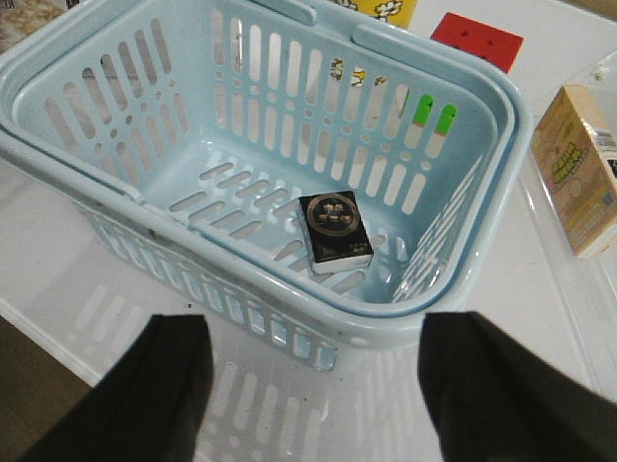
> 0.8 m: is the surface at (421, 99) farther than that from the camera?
No
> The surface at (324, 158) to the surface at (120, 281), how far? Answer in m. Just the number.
0.217
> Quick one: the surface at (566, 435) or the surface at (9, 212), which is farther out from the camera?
surface at (9, 212)
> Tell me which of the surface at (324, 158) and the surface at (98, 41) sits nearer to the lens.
surface at (98, 41)
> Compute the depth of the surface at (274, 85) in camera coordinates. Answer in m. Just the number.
0.430
